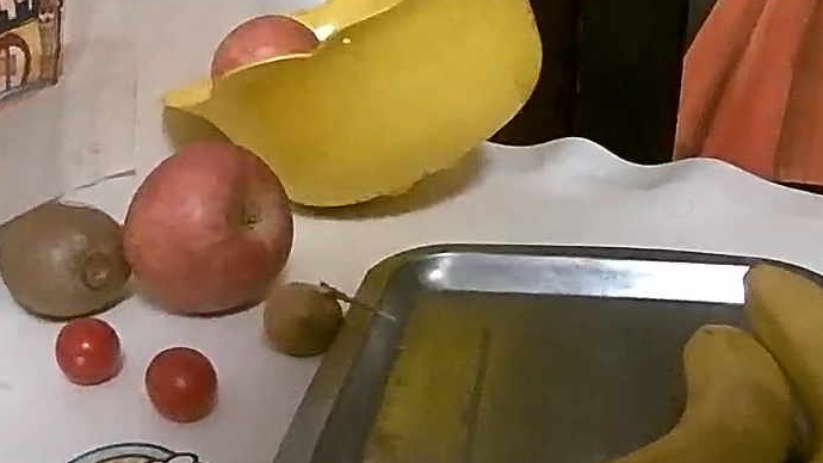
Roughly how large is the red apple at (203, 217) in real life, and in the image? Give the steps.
Real size ≈ 6.8 cm
Edges: (181, 150), (234, 309)
Size in the image = √((234 − 181)² + (309 − 150)²) = 168 px
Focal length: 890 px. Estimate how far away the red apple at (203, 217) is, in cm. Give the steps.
Distance = focal length × real size ÷ size in the image = 890 × 6.8 ÷ 168 = 36.0 cm
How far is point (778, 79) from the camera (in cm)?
81.3
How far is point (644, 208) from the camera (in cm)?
49.5
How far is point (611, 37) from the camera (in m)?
0.806
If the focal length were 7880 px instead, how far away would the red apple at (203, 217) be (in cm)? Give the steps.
Distance = focal length × real size ÷ size in the image = 7880 × 6.8 ÷ 168 = 319.0 cm
